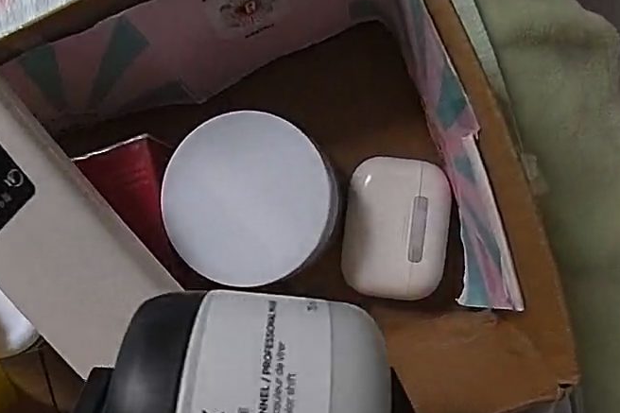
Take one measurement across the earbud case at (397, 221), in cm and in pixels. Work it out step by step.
Actual span ≈ 5.8 cm
Opposite edges: (388, 298), (405, 159)
Span in the image = √((405 − 388)² + (298 − 159)²) = 140 px
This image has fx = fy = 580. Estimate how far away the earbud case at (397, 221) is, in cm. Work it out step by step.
Distance from the camera = focal length × actual span ÷ span in the image = 580 × 5.8 ÷ 140 = 24.0 cm
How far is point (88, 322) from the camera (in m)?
0.208
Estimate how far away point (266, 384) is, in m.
0.089
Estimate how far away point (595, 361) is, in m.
0.231
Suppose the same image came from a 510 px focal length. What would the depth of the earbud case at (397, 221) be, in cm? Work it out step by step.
Distance from the camera = focal length × actual span ÷ span in the image = 510 × 5.8 ÷ 140 = 21.1 cm
